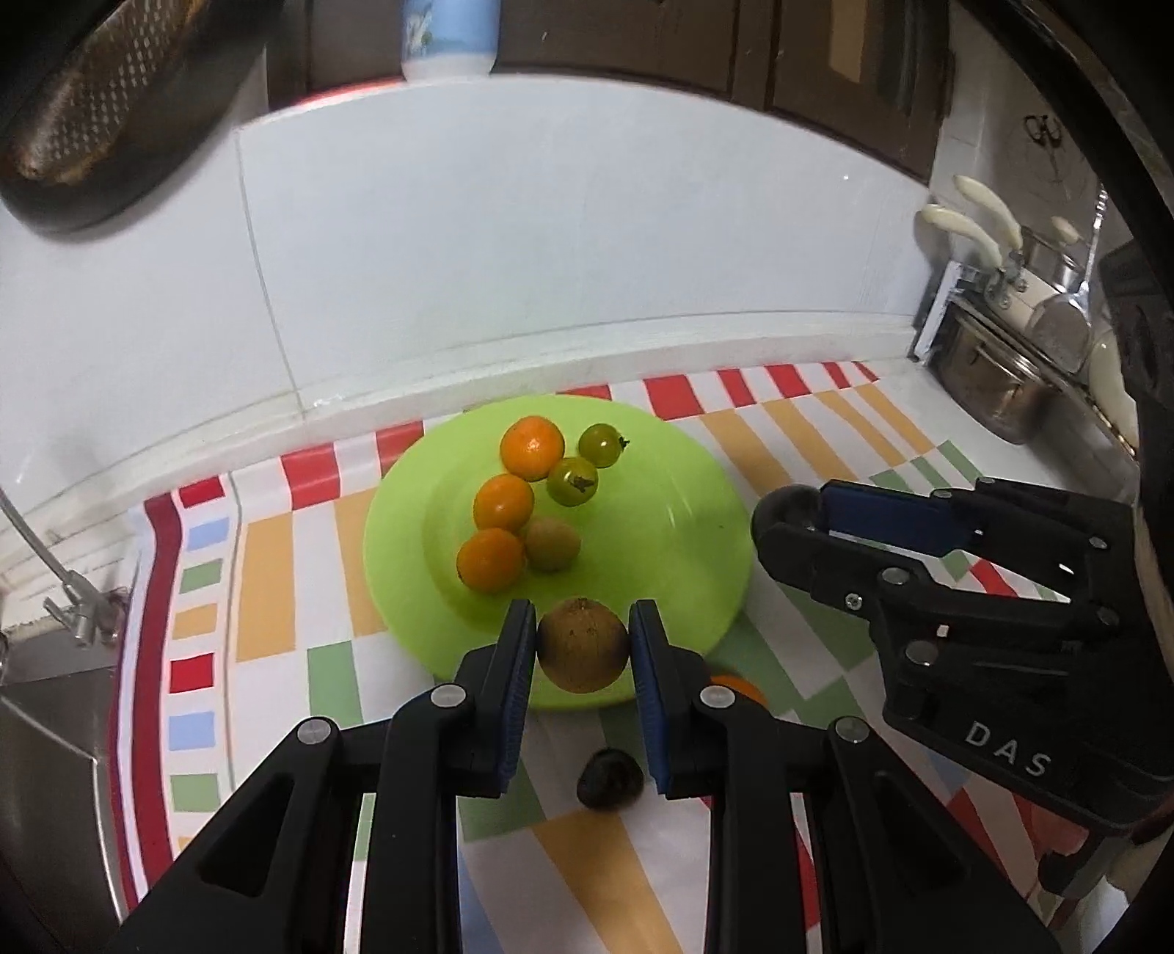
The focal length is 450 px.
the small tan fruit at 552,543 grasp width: 30 millimetres.
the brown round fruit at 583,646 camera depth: 107 millimetres.
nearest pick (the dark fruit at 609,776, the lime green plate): The dark fruit.
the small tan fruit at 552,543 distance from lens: 229 millimetres.
